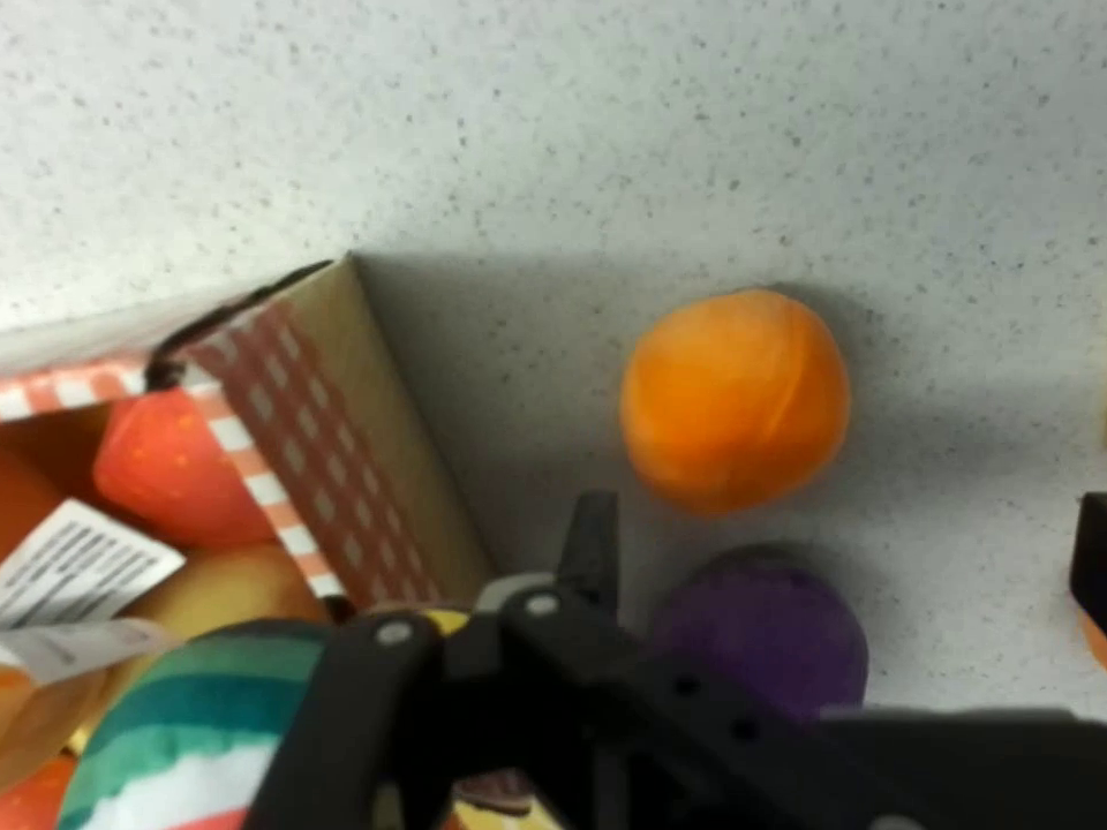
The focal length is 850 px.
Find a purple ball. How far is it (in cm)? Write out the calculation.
Position in the image: (770, 635)
Opposite edges: (683, 580), (869, 671)
Span in pixels = √((869 − 683)² + (671 − 580)²) = 207 px
Real span ≈ 5.9 cm
Depth = focal length × real span ÷ span in pixels = 850 × 5.9 ÷ 207 = 24.2 cm
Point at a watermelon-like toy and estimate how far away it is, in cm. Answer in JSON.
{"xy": [194, 706], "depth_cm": 14.1}
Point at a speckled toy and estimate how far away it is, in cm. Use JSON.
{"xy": [171, 467], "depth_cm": 18.1}
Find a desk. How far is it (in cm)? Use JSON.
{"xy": [453, 151], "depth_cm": 20.0}
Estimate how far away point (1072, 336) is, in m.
0.220
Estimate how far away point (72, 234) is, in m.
0.216
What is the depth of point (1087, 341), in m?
0.221
